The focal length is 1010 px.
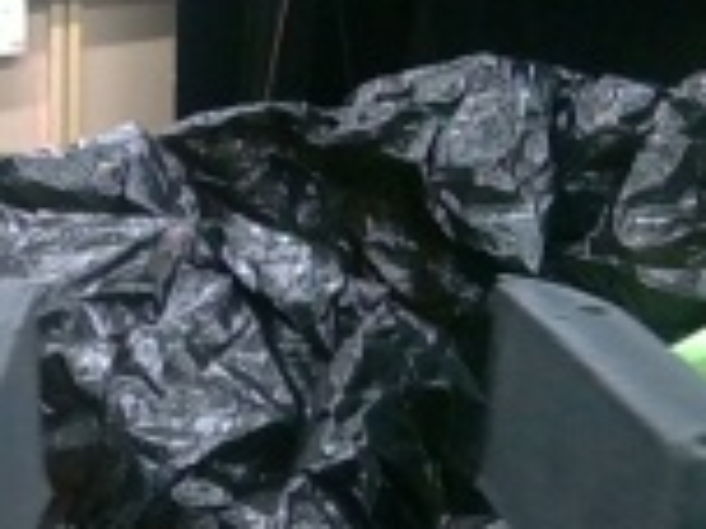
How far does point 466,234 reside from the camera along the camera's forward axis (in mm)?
210

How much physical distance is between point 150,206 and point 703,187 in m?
0.114

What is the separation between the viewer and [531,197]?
21.6 centimetres

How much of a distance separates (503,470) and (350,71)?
1.515 meters

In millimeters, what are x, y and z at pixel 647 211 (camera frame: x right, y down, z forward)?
(59, -11, 221)

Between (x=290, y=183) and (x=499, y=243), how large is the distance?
0.043m

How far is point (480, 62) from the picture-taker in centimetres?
22.7

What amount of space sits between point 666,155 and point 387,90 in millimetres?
59

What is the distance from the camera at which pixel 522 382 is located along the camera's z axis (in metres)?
0.100

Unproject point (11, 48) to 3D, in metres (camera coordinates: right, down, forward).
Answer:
(-0.533, -0.340, 1.524)

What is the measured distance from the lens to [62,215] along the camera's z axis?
0.179m

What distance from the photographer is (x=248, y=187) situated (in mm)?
202

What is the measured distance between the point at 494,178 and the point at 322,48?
137.7cm

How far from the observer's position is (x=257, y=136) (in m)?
0.203

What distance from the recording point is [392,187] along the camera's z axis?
0.699ft

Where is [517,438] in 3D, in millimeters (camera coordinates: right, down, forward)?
(15, 17, 101)

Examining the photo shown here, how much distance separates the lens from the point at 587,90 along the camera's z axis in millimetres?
231
